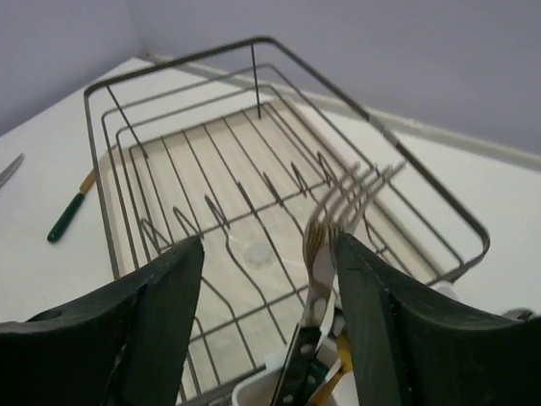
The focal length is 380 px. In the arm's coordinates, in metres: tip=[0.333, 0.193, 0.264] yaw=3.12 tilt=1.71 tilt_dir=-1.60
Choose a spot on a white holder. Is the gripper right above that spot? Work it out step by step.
White holder: pixel (252, 395)
Spot straight below the gripper: (287, 349)
Gap right in the image ≈ -0.021 m
Gap up in the image ≈ -0.016 m
Image right, in the arm's axes = (cos(yaw), sin(yaw)) = (cos(3.12), sin(3.12)) = (-1.000, 0.022)
Image up, in the arm's axes = (-sin(yaw), cos(yaw)) = (-0.022, -1.000)
Move = gap right × image right + gap up × image up = -0.021 × (-1.000, 0.022) + (-0.016) × (-0.022, -1.000) = (0.021, 0.016) m
New position = tip + move = (0.333, 0.193) + (0.021, 0.016) = (0.354, 0.209) m
Length of the move = √(0.021² + 0.016²) = 0.026 m
Lined up (within 0.02 m)? 0.026 ≥ 0.02, so no
